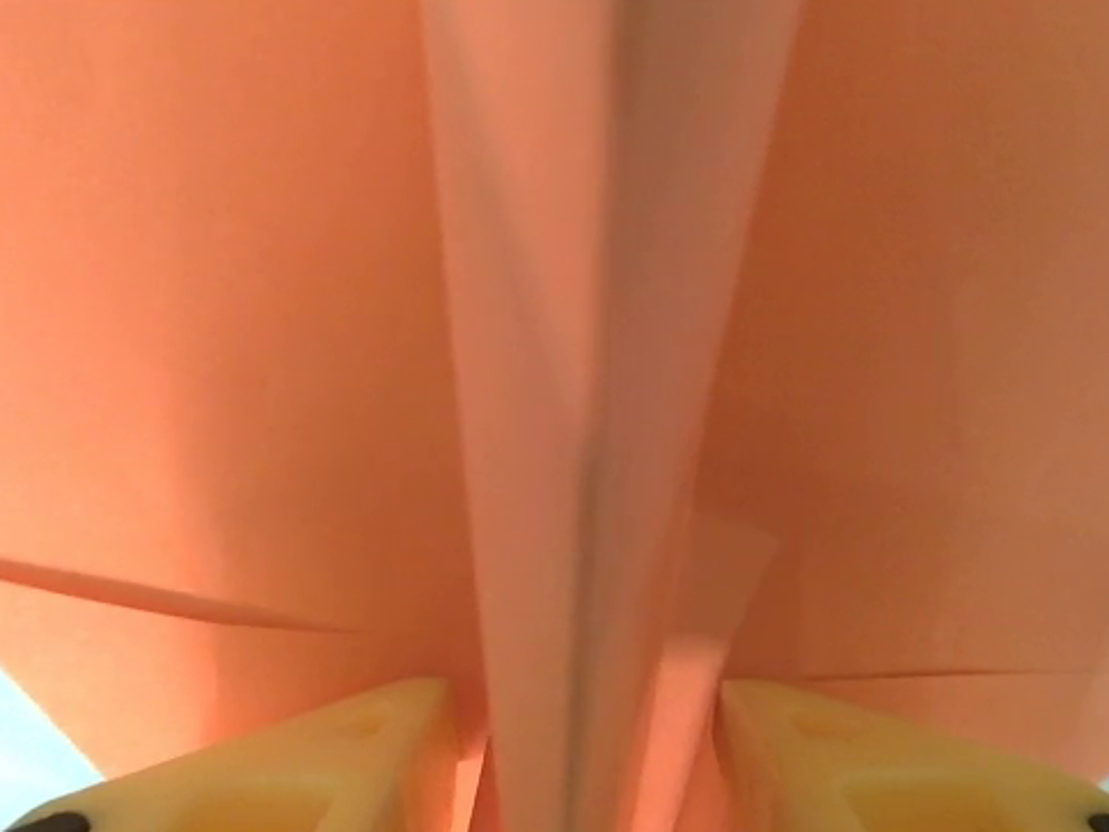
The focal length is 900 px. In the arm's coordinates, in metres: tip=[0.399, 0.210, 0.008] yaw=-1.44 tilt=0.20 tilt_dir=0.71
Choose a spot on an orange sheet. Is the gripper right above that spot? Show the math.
Orange sheet: pixel (496, 209)
Going straight down, the gripper lands at: (591, 719)
Offset right in the image ≈ -0.008 m
Offset up in the image ≈ 0.053 m
Image right, in the arm's axes = (cos(yaw), sin(yaw)) = (cos(-1.44), sin(-1.44)) = (0.130, -0.991)
Image up, in the arm's axes = (-sin(yaw), cos(yaw)) = (0.991, 0.130)
Move = offset right * image right + offset up * image up = -0.008 * (0.130, -0.991) + 0.053 * (0.991, 0.130) = (0.051, 0.015) m
Goal = tip + move = (0.399, 0.210) + (0.051, 0.015) = (0.450, 0.225) m
Distance to move = sqrt(0.051^2 + 0.015^2) = 0.053 m
Lined up (within 0.02 m)? 0.053 >= 0.02, so no
